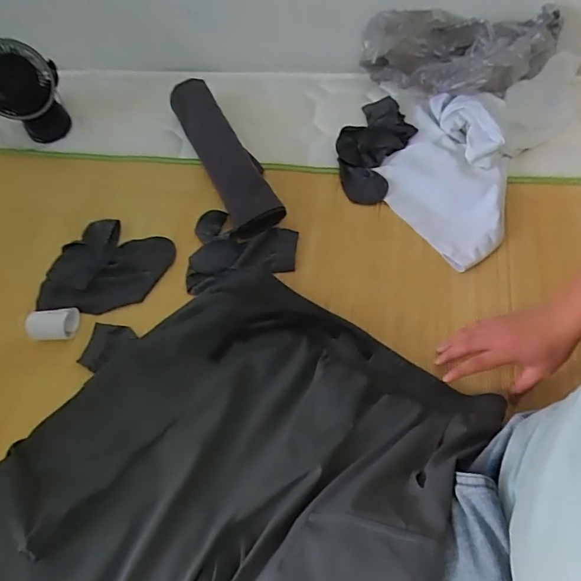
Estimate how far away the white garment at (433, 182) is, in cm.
73.8
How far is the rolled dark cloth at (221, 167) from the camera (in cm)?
79.7
